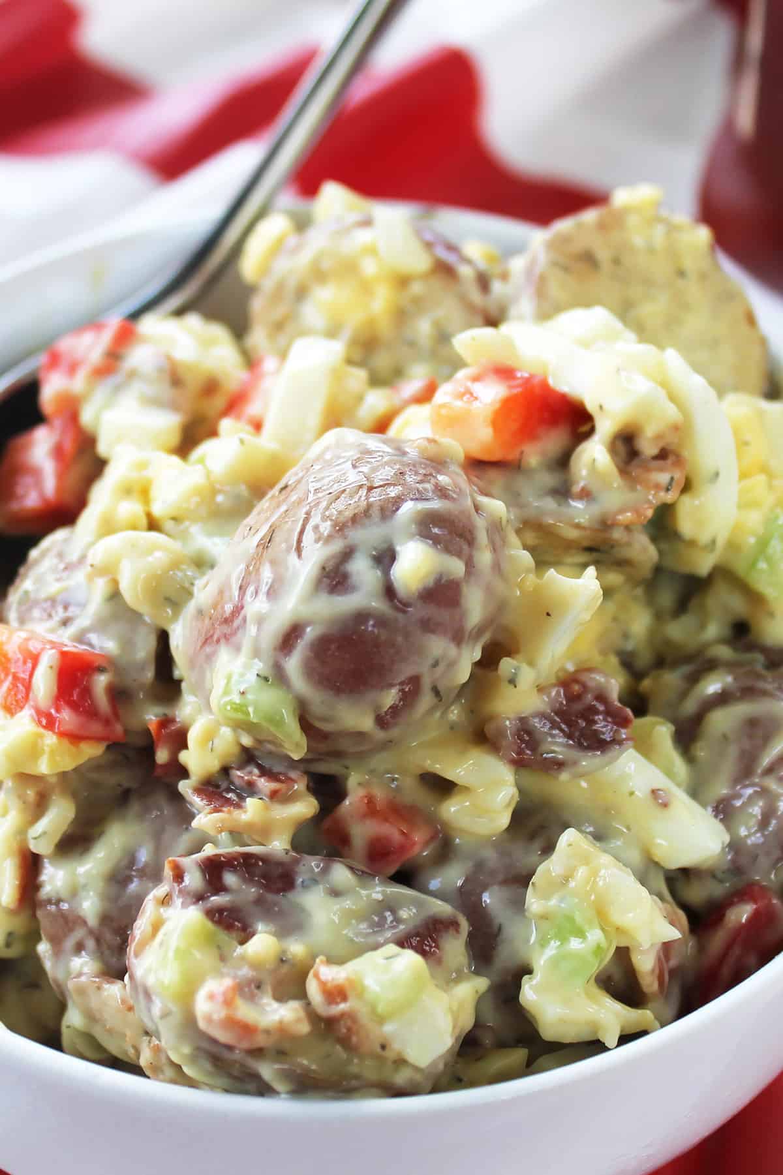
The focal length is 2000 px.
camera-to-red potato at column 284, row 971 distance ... 8.7 inches
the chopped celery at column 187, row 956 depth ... 8.7 inches
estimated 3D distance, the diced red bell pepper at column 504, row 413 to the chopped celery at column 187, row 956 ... 3.2 inches
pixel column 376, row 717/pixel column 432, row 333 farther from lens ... Pixel column 432, row 333
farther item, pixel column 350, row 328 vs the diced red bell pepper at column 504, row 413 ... Pixel column 350, row 328
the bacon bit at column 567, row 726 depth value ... 9.7 inches
